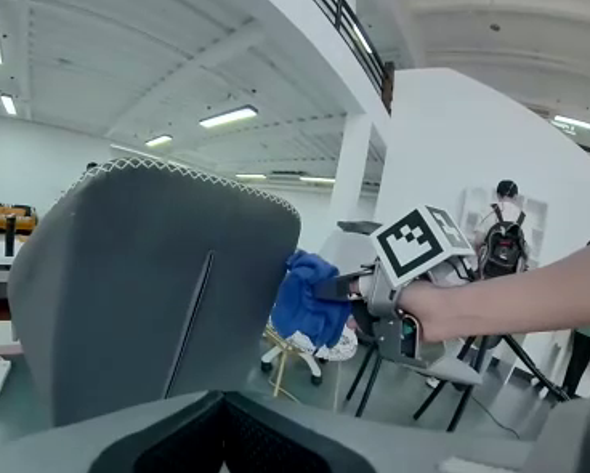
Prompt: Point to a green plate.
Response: not in the image

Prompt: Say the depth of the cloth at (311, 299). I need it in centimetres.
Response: 36.3

